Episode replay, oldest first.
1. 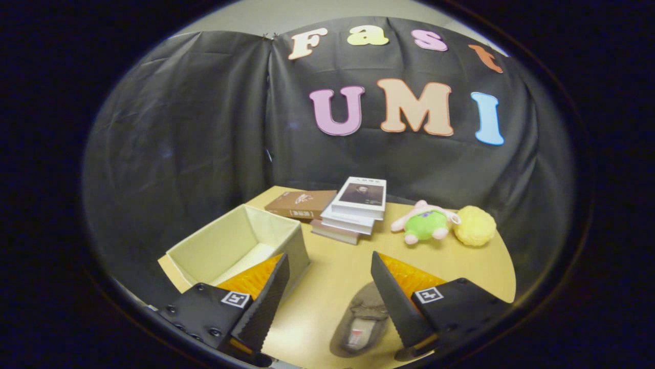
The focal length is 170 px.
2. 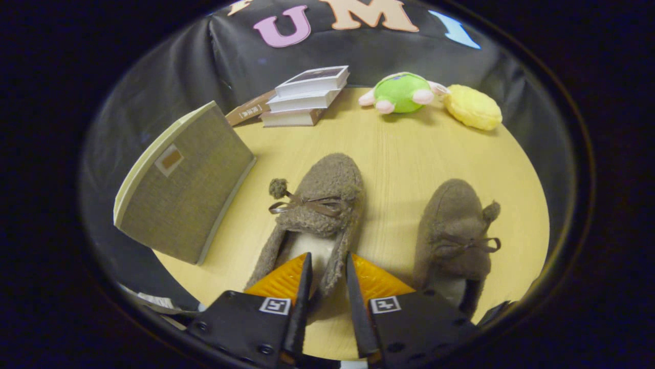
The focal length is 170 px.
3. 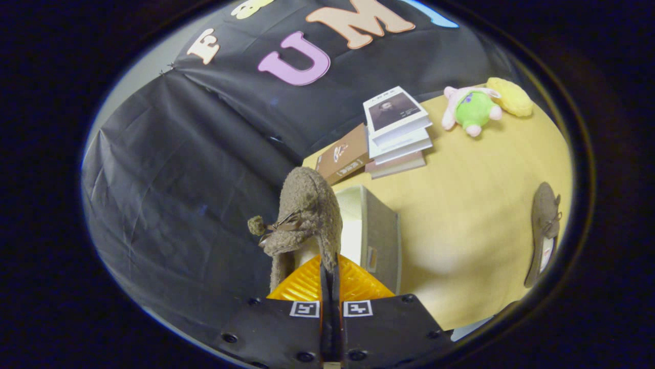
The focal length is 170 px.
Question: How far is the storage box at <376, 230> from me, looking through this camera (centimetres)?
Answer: 24.6

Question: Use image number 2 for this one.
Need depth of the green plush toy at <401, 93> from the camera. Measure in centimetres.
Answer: 27.6

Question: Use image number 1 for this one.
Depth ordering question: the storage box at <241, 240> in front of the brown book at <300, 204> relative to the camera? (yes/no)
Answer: yes

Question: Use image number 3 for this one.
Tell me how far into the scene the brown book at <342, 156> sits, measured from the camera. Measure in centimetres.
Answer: 53.9

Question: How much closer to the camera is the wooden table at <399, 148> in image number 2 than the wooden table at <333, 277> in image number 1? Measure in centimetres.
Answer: 9.5

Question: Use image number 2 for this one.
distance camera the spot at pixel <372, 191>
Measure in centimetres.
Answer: 24.0

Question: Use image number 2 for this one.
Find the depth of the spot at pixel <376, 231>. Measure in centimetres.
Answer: 20.3

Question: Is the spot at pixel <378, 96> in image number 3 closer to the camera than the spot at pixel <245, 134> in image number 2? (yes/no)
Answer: no

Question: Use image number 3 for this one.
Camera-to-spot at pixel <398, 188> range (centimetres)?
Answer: 41.5

